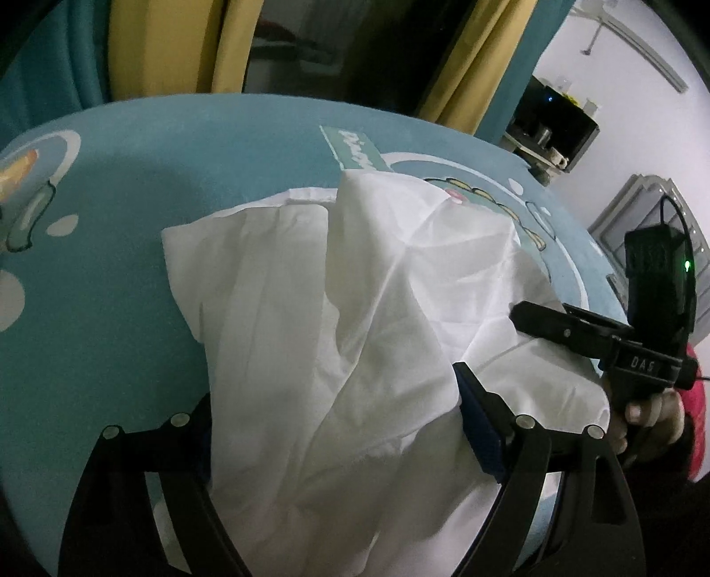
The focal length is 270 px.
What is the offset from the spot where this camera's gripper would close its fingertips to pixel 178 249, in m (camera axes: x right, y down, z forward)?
(-0.098, -0.057, 0.000)

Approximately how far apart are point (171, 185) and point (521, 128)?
5.661ft

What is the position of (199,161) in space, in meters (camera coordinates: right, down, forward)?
(-0.128, -0.107, 0.185)

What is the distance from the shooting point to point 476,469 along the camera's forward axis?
0.240ft

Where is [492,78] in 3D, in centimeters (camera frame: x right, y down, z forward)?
(45.1, -67.9, 59.2)

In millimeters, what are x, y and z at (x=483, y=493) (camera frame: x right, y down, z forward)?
(44, 69, 66)

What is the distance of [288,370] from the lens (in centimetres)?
8.8

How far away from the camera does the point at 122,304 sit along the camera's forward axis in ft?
0.346

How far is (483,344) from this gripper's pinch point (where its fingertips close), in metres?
0.071

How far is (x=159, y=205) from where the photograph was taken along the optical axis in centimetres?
14.8

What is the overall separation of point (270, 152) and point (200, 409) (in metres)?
0.221

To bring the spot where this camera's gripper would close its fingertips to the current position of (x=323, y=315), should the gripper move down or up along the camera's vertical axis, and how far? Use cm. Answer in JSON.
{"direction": "up", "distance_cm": 2.5}

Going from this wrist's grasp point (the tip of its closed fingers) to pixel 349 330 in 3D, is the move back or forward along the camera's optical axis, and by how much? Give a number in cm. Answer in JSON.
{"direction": "back", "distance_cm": 2.8}

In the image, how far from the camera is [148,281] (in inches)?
4.67

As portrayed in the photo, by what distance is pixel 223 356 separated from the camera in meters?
0.088

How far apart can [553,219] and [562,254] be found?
0.127 meters

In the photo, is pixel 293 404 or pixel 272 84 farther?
pixel 272 84

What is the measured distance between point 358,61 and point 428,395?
1.151m

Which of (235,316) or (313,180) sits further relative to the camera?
(313,180)

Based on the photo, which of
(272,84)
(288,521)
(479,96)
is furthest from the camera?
(272,84)

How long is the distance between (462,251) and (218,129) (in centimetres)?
25.7

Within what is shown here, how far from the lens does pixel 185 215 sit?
0.151 meters

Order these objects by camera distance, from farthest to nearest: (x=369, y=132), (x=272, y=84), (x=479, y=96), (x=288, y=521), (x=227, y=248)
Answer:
(x=272, y=84), (x=479, y=96), (x=369, y=132), (x=227, y=248), (x=288, y=521)

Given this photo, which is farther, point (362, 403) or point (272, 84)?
point (272, 84)

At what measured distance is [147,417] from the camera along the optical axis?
0.277 feet

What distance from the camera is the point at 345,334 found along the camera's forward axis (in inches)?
4.01

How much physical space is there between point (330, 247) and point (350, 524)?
0.113 metres
